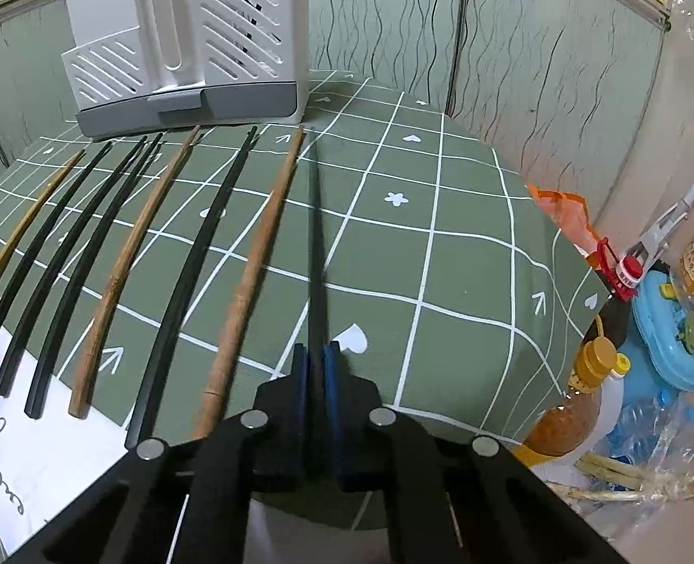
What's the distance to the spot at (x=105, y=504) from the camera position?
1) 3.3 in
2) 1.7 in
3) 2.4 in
2) 1.7 in

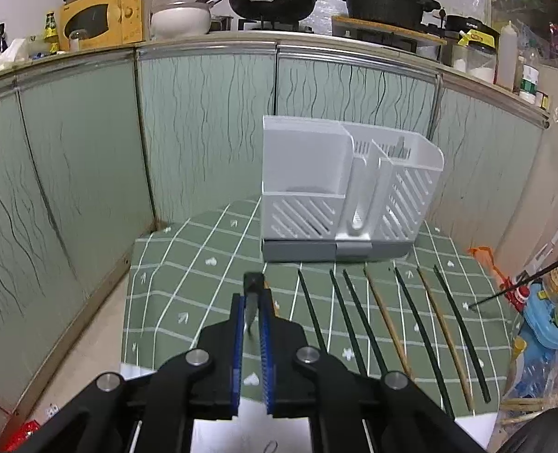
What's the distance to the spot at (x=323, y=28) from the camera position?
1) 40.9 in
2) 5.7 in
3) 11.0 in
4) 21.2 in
1) 40.9 in

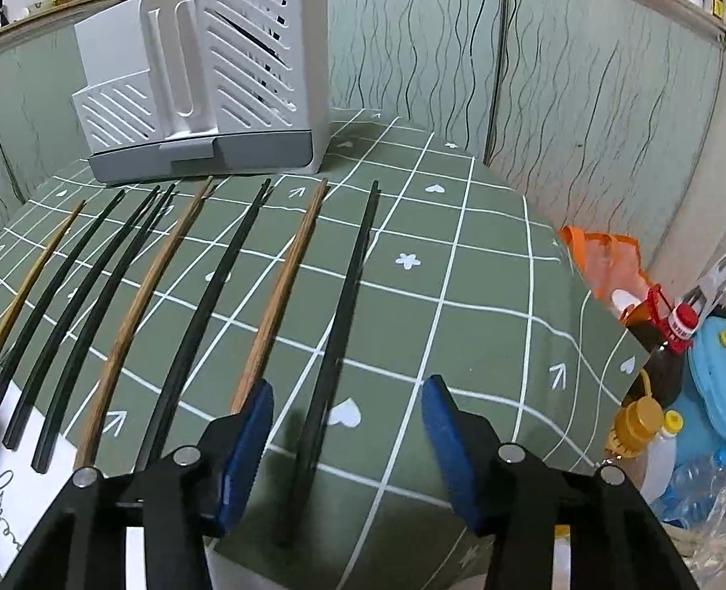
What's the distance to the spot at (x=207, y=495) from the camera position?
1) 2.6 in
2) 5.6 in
1) 2.6 in

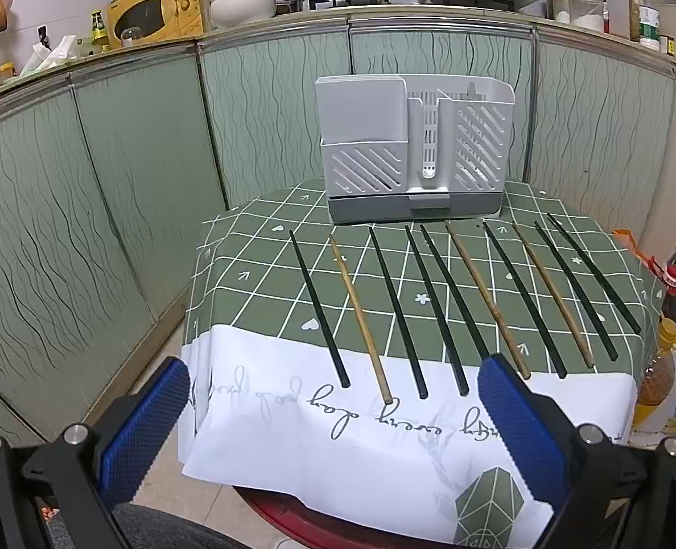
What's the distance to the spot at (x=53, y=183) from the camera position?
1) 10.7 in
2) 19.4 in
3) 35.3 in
2) 19.4 in

